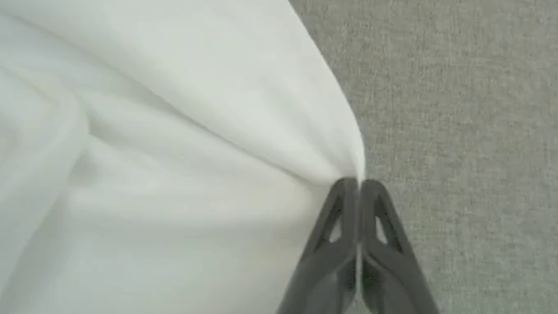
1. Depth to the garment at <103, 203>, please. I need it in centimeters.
11.2 cm
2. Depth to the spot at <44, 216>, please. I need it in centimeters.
11.1 cm
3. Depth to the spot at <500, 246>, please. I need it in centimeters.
12.0 cm
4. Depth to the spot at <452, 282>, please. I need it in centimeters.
11.6 cm
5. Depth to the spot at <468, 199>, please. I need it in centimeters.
12.3 cm
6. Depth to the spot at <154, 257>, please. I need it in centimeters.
11.3 cm
